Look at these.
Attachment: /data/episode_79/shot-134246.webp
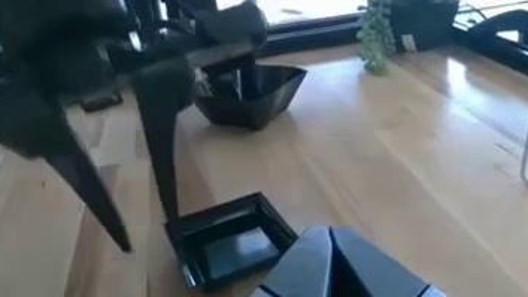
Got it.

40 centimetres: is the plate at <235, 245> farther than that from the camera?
No.
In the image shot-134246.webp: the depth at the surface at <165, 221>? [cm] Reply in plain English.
The distance from the camera to the surface at <165, 221> comes out to 31.7 centimetres.
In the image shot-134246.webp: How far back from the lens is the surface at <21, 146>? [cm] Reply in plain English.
Seen from the camera, the surface at <21, 146> lies at a depth of 22.8 centimetres.
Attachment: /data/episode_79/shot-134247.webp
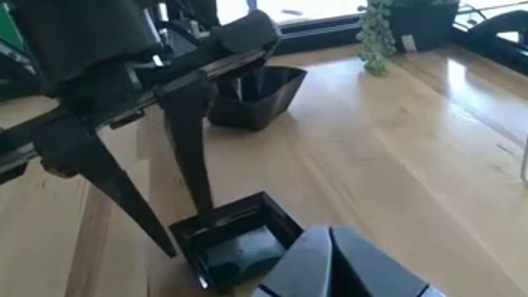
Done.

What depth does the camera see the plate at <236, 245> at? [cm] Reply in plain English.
The distance from the camera to the plate at <236, 245> is 27.4 centimetres.
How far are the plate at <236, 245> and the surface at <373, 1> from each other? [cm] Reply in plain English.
The segment joining the plate at <236, 245> and the surface at <373, 1> has a length of 38.6 centimetres.
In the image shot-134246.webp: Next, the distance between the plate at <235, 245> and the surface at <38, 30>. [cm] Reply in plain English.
The actual distance between the plate at <235, 245> and the surface at <38, 30> is close to 14.8 centimetres.
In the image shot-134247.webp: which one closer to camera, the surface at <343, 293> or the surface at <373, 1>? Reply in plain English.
Comparing how far the surface at <343, 293> and the surface at <373, 1> are from the camera, the nearer is the surface at <343, 293>.
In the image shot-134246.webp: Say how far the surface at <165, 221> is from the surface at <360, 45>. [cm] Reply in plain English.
From the surface at <165, 221> to the surface at <360, 45> it is 38.9 centimetres.
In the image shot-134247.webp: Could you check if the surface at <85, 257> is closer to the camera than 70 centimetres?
Yes.
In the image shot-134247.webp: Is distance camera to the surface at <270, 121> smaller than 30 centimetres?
No.
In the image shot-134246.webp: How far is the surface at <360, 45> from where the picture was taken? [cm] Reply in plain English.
From the lens, the surface at <360, 45> is about 60.8 centimetres away.
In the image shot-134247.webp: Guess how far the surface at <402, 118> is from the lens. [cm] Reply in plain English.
Seen from the camera, the surface at <402, 118> lies at a depth of 41.4 centimetres.
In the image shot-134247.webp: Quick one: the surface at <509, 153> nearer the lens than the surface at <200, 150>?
No.
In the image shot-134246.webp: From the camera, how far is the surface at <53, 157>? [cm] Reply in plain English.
The estimated depth of the surface at <53, 157> from the camera is 23.4 centimetres.
